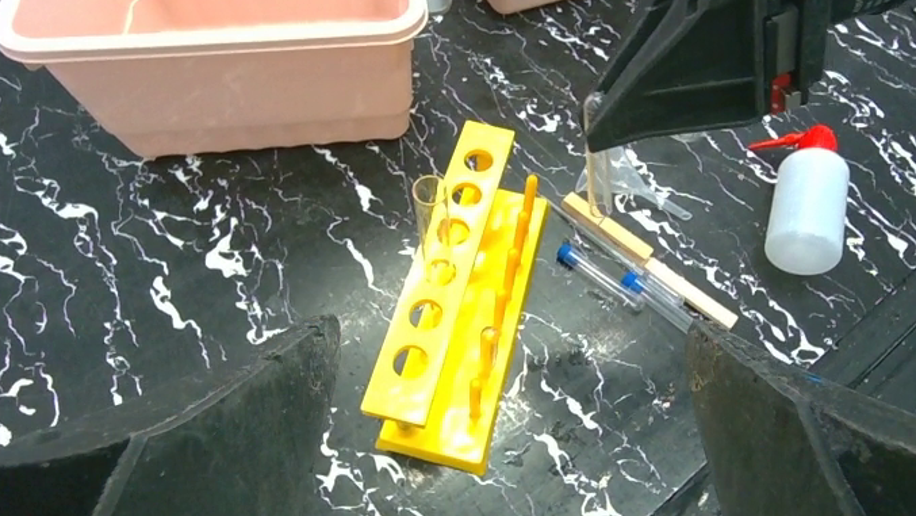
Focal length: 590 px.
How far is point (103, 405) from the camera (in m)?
0.412
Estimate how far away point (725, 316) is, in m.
0.474
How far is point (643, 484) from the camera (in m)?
0.415
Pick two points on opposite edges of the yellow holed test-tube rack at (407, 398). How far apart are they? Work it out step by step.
Real size ≈ 24.4 cm
Edges: (419, 456), (499, 127)
Size in pixels = √((499 - 419)² + (456 - 127)²) = 339 px
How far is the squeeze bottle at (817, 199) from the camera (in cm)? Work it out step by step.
Real size ≈ 6.1 cm
Edges: (772, 206), (845, 195)
Size in pixels = √((845 - 772)² + (206 - 195)²) = 74 px
Depth = focal length × real size / size in pixels = 590 × 6.1 / 74 = 48.6 cm
